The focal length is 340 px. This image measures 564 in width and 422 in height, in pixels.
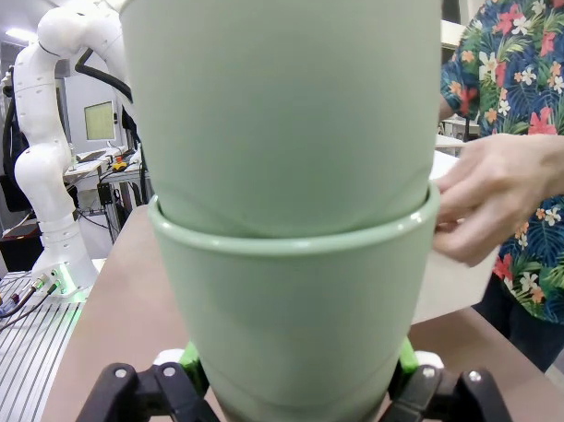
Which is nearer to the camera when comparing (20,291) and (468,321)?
(468,321)

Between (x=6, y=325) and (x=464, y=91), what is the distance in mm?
1228

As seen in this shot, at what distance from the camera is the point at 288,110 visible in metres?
0.050

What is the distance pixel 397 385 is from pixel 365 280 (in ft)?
0.191

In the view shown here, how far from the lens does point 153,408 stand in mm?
86

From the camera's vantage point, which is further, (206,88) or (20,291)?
(20,291)

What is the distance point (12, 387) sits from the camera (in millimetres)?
474

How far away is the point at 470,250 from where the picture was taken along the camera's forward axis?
0.217m

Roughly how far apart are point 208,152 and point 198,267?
23 millimetres

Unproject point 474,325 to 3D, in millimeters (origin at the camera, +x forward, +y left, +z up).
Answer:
(341, -231, -135)

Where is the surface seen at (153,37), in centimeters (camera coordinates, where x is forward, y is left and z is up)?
(4.9, 2.2, 3.0)

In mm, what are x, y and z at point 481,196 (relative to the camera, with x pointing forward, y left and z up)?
(210, -141, 11)

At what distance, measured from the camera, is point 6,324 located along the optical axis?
0.681 metres

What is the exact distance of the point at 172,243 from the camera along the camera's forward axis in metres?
0.066

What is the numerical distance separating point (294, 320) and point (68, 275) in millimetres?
938

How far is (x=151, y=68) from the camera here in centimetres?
5.3

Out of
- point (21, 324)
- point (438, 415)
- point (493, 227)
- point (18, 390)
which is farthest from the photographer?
point (21, 324)

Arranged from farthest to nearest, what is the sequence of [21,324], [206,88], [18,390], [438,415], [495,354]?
1. [21,324]
2. [18,390]
3. [495,354]
4. [438,415]
5. [206,88]

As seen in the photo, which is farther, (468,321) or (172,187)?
(468,321)

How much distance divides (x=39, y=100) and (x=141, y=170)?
1.320 meters

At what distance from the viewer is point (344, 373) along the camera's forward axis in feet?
0.241

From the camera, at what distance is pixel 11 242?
199.1cm

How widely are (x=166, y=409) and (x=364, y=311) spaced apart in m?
0.069
